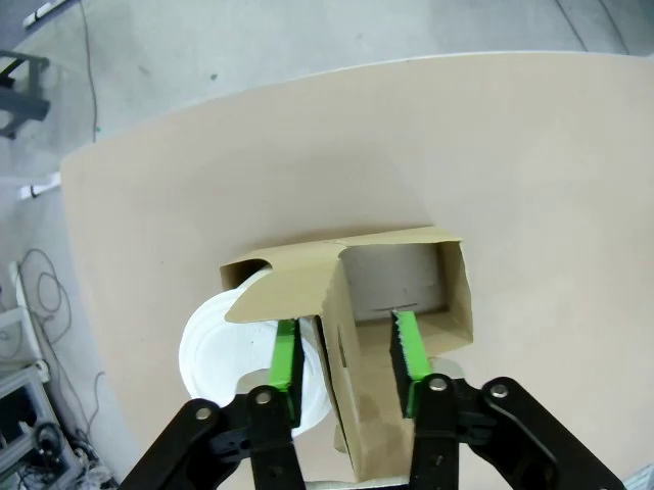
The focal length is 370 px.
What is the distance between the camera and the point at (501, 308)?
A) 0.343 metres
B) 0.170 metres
A)
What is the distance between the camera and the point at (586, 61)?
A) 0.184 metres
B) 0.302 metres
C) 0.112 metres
B)
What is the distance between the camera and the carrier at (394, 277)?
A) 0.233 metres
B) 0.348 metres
B)
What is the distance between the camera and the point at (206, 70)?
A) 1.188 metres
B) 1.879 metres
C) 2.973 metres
A)
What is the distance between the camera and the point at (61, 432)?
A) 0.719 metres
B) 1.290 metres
B)
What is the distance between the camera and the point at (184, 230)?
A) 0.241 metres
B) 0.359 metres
B)
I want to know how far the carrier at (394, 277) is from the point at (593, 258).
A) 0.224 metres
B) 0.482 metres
A)
